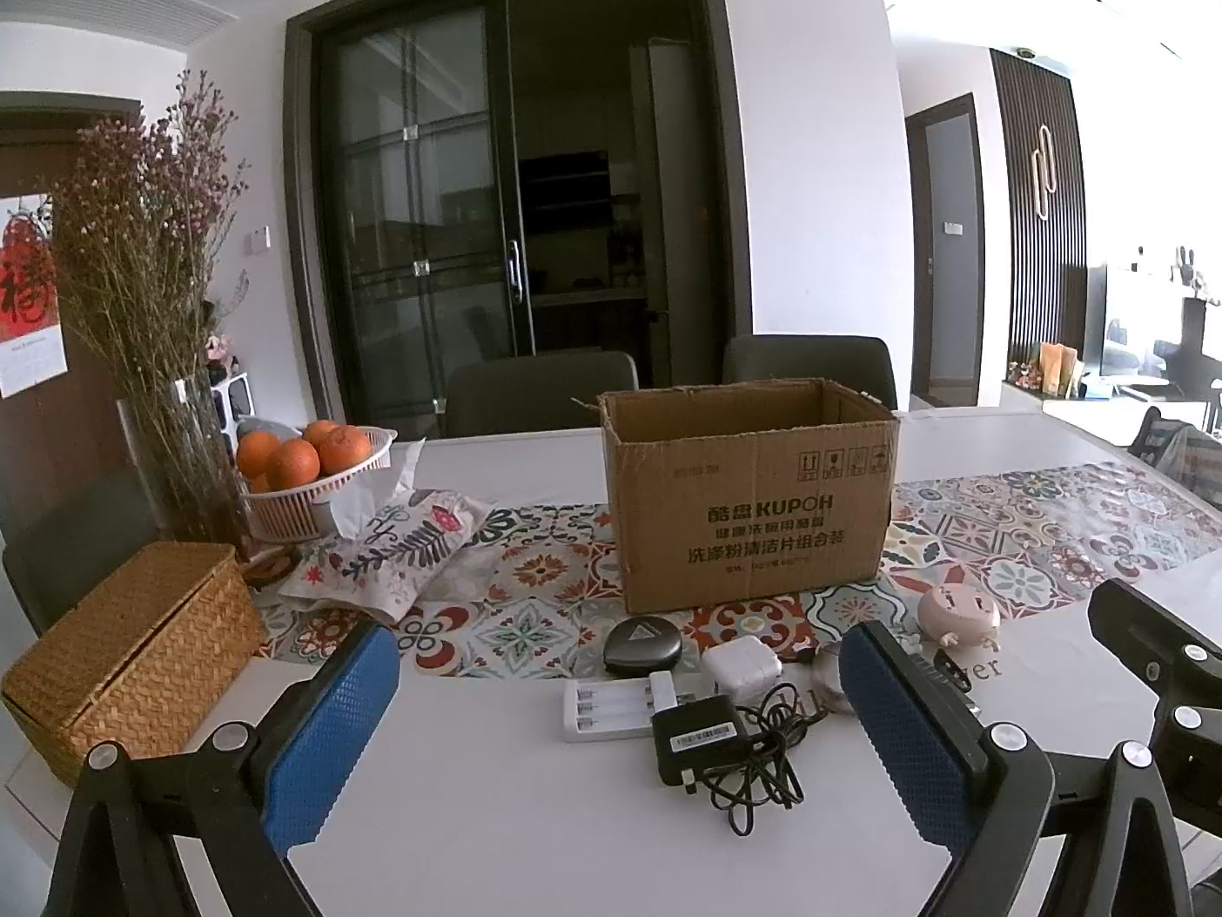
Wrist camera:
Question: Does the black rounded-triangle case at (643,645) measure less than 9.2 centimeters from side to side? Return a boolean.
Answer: true

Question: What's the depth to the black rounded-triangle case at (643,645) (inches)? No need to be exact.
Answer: 14 inches

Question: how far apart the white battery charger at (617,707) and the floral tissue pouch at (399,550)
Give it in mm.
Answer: 248 millimeters

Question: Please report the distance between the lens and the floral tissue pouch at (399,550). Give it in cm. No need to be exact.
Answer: 45 centimeters

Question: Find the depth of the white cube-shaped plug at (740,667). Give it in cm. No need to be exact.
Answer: 33 centimeters

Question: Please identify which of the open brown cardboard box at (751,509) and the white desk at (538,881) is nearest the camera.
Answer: the white desk

